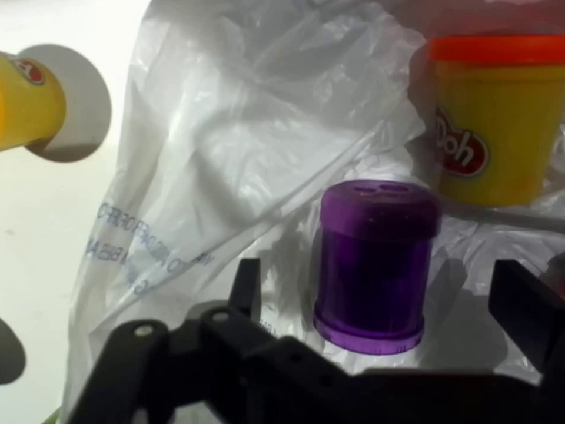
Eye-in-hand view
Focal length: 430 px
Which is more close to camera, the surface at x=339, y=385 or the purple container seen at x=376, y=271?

The surface at x=339, y=385

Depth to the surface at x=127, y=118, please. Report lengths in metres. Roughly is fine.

0.19 m

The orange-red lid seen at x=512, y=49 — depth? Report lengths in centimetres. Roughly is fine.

13 cm

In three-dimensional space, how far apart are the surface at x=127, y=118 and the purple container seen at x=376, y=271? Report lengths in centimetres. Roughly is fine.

13 cm

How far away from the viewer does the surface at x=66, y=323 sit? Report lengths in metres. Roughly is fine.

0.23 m

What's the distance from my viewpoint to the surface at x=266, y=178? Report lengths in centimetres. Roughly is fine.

17 cm

